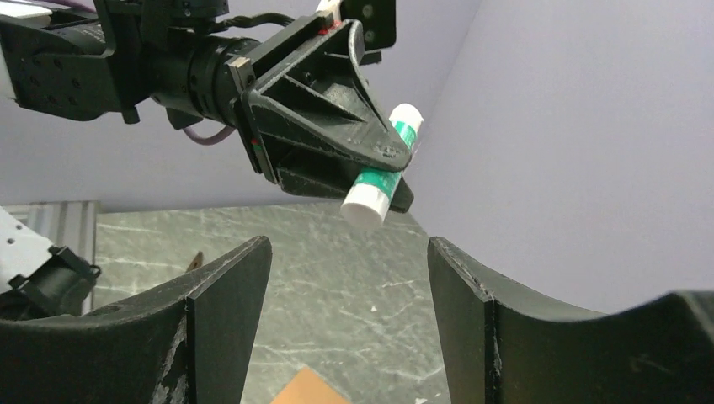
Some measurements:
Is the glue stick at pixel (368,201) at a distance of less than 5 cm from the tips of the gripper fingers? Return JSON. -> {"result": true}
